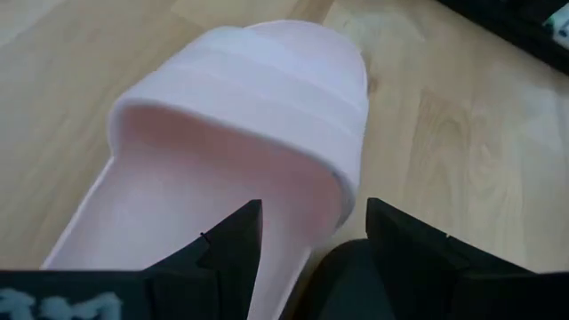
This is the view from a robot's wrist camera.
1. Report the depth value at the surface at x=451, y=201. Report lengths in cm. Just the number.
18.0
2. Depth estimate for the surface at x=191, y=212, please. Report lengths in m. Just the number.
0.119
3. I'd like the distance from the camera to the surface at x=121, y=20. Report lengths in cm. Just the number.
16.9
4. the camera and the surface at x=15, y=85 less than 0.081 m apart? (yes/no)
no
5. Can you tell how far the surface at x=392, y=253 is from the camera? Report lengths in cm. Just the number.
8.4
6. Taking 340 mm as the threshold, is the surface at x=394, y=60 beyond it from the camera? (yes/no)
no
